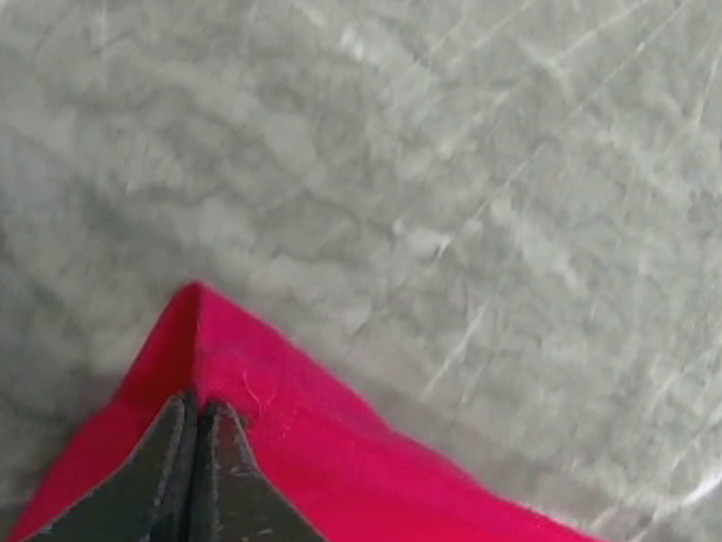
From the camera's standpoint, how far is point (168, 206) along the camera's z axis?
0.542 feet

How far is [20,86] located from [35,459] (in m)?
0.070

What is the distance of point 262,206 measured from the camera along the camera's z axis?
0.583ft

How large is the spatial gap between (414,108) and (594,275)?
76mm

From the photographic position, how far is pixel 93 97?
15.5 cm

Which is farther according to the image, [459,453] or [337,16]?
[459,453]

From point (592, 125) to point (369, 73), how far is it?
72 mm

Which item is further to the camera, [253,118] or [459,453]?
[459,453]

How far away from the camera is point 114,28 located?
0.156m

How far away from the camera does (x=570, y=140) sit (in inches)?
9.03

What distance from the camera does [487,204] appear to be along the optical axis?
0.214m

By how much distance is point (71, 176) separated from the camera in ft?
0.503

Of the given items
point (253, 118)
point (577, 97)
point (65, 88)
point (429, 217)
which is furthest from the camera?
point (577, 97)

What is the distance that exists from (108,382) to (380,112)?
0.280ft

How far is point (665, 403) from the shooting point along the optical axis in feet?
0.862

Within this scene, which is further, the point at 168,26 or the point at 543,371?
the point at 543,371

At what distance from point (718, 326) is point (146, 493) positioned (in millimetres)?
224

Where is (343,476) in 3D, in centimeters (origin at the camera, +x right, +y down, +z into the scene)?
(-0.4, 4.9, 20.0)

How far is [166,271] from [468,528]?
0.363 feet

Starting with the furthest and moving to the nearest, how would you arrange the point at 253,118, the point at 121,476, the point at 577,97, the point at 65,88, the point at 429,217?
the point at 577,97, the point at 429,217, the point at 253,118, the point at 65,88, the point at 121,476

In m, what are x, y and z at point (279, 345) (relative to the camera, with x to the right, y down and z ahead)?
(-0.018, 0.016, 0.182)

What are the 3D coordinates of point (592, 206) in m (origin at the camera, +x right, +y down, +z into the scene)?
(0.061, -0.017, 0.236)

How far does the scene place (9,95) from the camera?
146mm
